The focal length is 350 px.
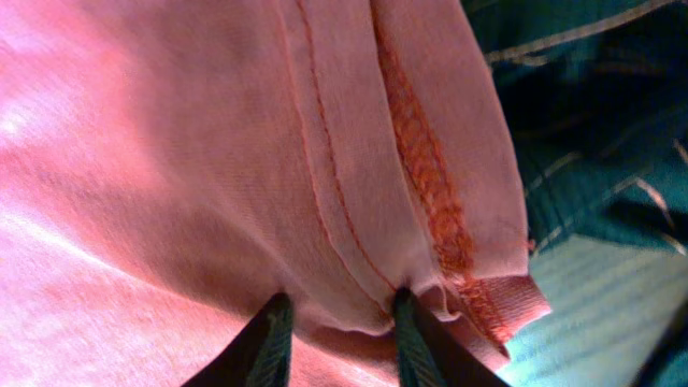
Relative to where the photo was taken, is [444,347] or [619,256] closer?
[444,347]

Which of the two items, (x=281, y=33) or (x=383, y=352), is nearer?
(x=281, y=33)

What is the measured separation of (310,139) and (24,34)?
0.07 meters

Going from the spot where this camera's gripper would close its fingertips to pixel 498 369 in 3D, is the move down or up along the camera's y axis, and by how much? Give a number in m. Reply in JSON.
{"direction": "down", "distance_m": 0.018}

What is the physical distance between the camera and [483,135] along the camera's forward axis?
8.0cm

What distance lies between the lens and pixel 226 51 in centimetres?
7.7

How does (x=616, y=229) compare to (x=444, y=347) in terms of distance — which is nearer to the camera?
(x=444, y=347)

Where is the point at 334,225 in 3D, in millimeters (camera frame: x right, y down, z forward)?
(-1, 8, 86)

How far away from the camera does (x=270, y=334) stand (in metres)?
0.07

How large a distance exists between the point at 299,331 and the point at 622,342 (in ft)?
0.31

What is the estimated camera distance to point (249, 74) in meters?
0.08

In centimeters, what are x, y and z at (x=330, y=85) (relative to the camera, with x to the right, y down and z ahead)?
(-0.2, -2.4, 7.9)

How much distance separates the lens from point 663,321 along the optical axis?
0.10 meters

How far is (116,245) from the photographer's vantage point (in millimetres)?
86

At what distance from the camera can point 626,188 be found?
84mm

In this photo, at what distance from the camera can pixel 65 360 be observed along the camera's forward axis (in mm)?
97

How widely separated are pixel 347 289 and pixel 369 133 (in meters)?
0.04

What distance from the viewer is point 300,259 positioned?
8.8 centimetres

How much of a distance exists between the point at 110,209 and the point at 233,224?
1.16 inches

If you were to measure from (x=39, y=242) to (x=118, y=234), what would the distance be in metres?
0.02

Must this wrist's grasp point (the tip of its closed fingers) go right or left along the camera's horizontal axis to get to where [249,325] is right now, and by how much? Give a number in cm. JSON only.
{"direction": "left", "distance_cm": 1.9}

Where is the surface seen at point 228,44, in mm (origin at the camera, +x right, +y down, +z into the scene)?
(-25, -33, 77)

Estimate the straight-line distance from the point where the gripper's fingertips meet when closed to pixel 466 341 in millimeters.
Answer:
36

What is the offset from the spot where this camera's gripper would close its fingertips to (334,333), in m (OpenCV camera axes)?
(-0.001, 0.005, 0.002)

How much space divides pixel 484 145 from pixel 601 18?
0.04 m
